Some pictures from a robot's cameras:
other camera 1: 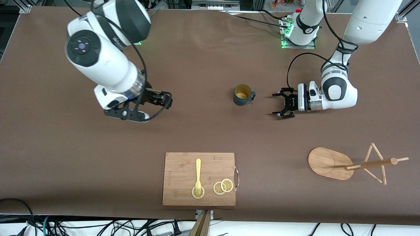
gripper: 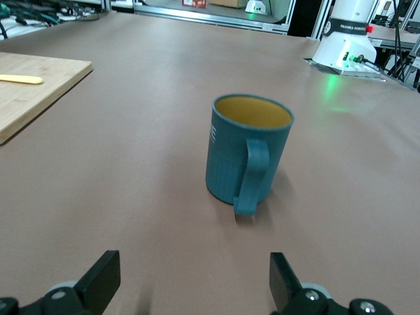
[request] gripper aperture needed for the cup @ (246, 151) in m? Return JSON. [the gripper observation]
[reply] {"result_m": 0.07}
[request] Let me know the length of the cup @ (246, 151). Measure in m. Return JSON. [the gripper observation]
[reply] {"result_m": 0.12}
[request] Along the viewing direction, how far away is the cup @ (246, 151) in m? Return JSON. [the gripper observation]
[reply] {"result_m": 0.23}
